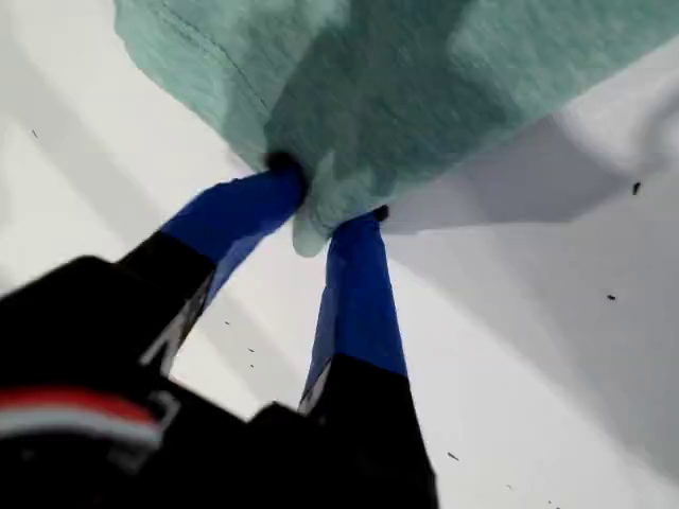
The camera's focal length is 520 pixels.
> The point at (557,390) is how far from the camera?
approx. 16.3 cm
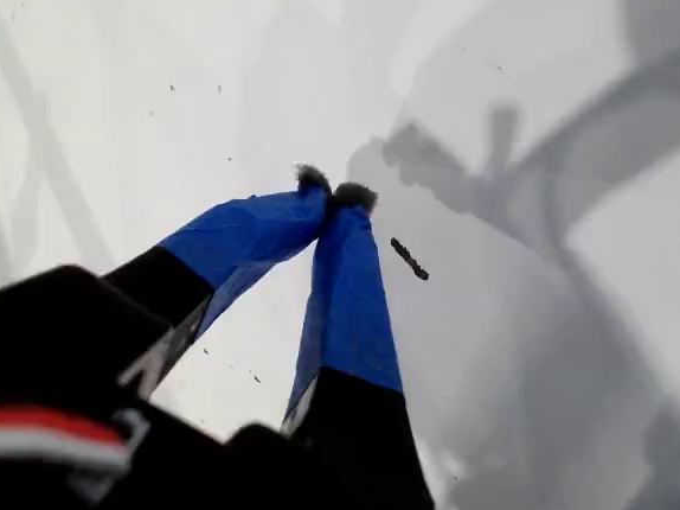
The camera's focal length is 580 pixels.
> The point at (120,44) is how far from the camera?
approx. 27.4 cm
